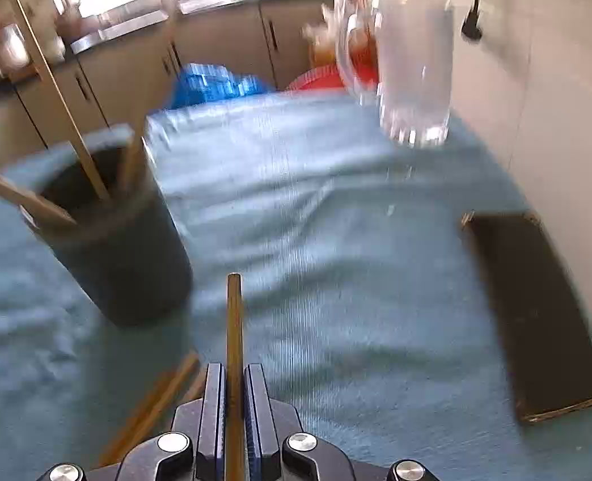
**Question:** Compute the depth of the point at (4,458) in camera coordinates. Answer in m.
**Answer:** It's about 0.136 m away.

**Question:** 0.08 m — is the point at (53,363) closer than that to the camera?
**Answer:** No.

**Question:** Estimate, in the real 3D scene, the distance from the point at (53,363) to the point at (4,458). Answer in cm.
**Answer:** 8.3 cm or so.

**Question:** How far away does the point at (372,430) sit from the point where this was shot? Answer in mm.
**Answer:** Looks like 160 mm.

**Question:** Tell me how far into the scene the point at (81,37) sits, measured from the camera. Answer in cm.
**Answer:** About 124.3 cm from the camera.

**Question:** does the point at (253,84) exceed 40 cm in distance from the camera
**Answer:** Yes.

